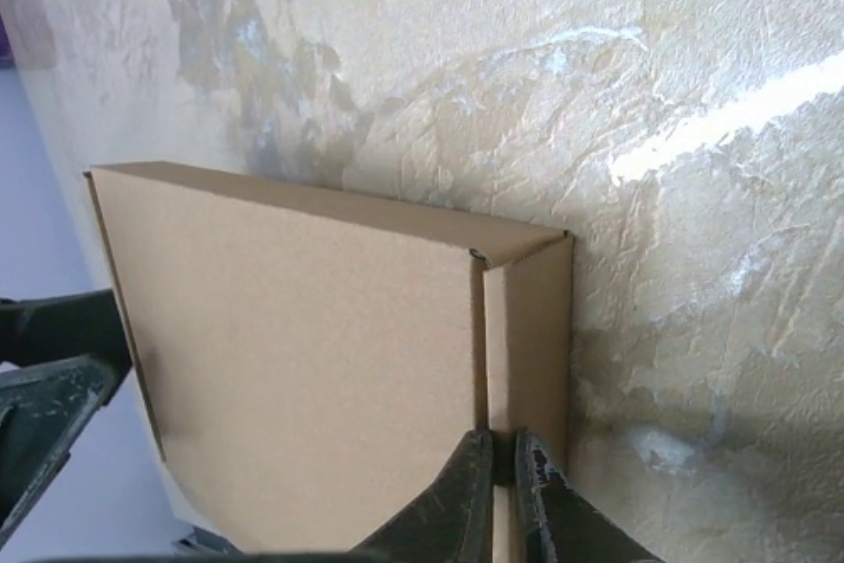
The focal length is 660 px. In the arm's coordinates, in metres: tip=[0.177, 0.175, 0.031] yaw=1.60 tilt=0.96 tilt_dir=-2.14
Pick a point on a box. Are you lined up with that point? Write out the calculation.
Box: pixel (325, 335)
Going straight down, the gripper lands at: (586, 412)
Offset right in the picture ~ -0.057 m
Offset up in the picture ~ 0.015 m
Picture right, in the arm's axes = (cos(yaw), sin(yaw)) = (cos(1.60), sin(1.60)) = (-0.029, 1.000)
Picture up, in the arm's axes = (-sin(yaw), cos(yaw)) = (-1.000, -0.029)
Move = offset right * picture right + offset up * picture up = -0.057 * (-0.029, 1.000) + 0.015 * (-1.000, -0.029) = (-0.013, -0.057) m
Goal = tip + move = (0.177, 0.175) + (-0.013, -0.057) = (0.164, 0.118) m
Distance to move = sqrt((-0.013)**2 + (-0.057)**2) = 0.058 m
Lined up (within 0.02 m)? 0.058 >= 0.02, so no
